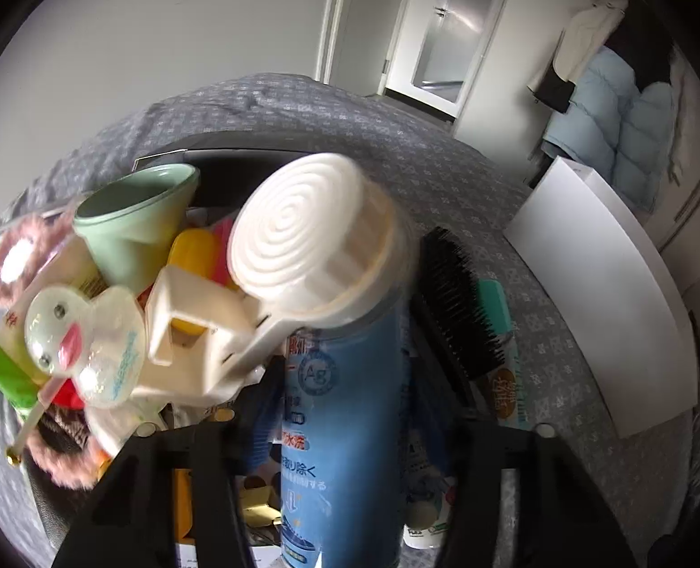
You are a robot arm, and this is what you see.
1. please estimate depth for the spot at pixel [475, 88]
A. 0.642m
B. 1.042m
B. 1.042m
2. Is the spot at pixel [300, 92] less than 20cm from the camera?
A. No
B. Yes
A. No
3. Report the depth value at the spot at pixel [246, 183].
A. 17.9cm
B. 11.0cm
A. 17.9cm
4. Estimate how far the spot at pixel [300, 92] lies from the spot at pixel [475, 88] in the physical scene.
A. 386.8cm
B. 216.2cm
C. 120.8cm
C. 120.8cm
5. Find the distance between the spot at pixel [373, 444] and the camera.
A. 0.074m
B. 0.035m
A. 0.074m
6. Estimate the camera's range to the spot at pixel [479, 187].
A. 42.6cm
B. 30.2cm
B. 30.2cm
